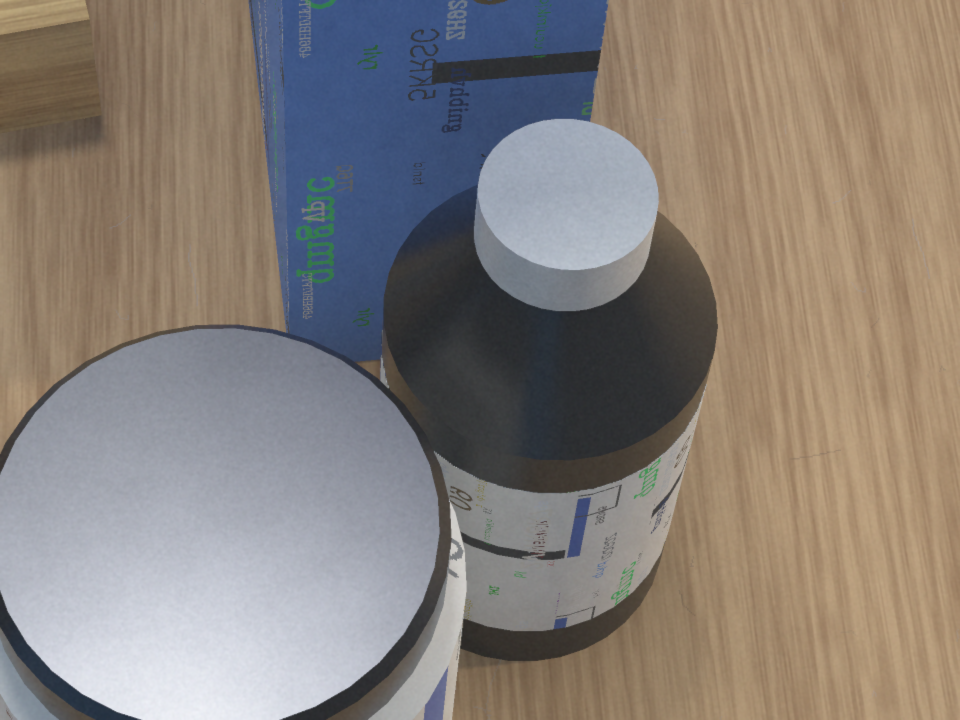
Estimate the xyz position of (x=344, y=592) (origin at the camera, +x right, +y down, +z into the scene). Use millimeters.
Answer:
(-21, 36, 400)

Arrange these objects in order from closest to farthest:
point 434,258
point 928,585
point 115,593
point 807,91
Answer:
point 115,593 → point 434,258 → point 928,585 → point 807,91

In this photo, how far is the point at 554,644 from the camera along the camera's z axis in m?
0.52

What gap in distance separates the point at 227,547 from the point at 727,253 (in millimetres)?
201

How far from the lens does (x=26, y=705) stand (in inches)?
16.02

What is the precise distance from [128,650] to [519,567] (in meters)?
0.11

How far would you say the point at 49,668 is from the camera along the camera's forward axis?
391mm

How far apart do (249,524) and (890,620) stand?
0.18m

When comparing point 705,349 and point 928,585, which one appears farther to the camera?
point 928,585

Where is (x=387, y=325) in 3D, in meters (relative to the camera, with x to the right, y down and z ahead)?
(-0.016, -0.006, 0.457)

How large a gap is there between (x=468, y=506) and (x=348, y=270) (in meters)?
0.07

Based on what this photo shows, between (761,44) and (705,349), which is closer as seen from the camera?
(705,349)

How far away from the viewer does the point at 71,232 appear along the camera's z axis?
567 mm

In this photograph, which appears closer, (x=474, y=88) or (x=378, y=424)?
(x=378, y=424)

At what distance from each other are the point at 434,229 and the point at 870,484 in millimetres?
135

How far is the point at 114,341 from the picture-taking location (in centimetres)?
55.4

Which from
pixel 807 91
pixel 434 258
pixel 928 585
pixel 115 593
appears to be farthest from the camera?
pixel 807 91

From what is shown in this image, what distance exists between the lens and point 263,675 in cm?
39.2

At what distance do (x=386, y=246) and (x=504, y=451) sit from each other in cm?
8.2

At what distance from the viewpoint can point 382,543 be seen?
40.4 cm

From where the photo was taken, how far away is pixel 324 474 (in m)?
0.41

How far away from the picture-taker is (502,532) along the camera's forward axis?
472 mm

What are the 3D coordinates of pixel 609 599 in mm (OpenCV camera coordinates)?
(25, 47, 507)
